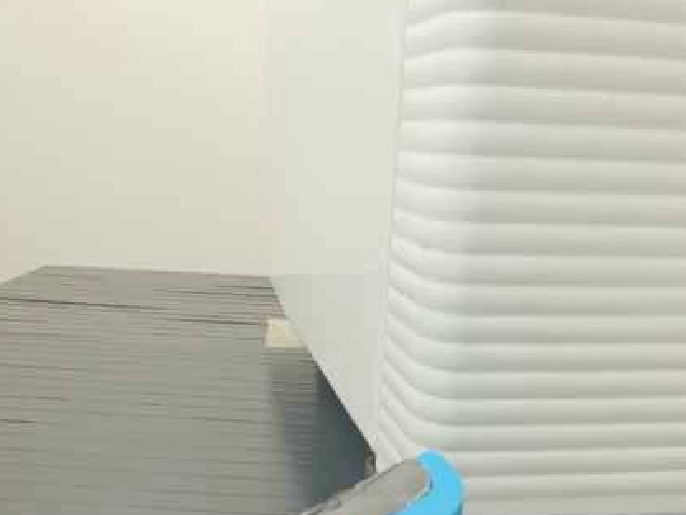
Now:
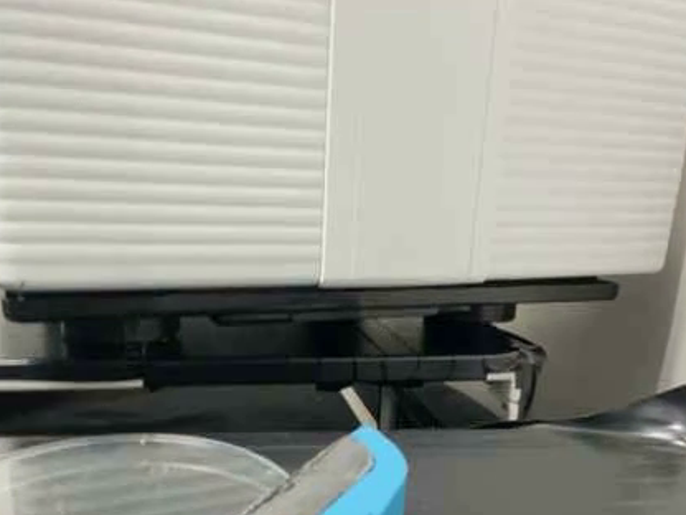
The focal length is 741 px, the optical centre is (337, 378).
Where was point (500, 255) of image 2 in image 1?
out of view
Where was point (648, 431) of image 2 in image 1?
out of view
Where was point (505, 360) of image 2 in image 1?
out of view
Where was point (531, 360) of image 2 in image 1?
out of view
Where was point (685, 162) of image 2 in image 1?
out of view
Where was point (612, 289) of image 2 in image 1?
out of view
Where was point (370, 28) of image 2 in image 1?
out of view
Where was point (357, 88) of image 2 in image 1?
out of view
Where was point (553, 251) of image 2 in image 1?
out of view
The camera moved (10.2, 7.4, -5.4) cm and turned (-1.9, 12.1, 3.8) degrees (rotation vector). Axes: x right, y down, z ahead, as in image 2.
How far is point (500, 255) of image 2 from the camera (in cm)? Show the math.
In image 1: out of view, so can't triangulate
Depth ≈ 32.2 cm
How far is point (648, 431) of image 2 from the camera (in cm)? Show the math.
In image 1: out of view, so can't triangulate
Depth ≈ 25.3 cm
